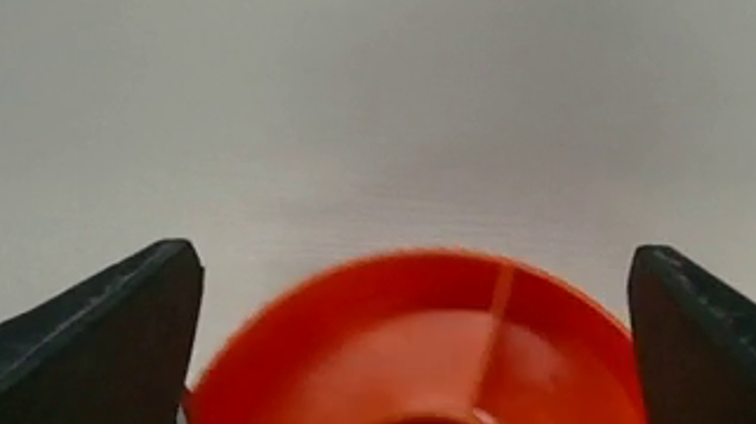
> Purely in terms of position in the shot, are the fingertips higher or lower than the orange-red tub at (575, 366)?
Higher
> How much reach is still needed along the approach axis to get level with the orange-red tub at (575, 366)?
0.04 m
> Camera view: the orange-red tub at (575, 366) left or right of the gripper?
Right
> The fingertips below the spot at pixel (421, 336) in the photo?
No
